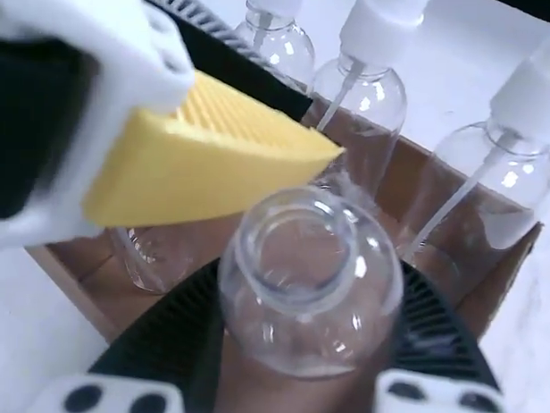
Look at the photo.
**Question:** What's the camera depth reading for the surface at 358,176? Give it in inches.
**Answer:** 6.5 inches.

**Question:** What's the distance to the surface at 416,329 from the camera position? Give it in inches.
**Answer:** 3.6 inches.

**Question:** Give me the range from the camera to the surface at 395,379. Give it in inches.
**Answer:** 3.0 inches.

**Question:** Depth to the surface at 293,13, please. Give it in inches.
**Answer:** 6.0 inches.

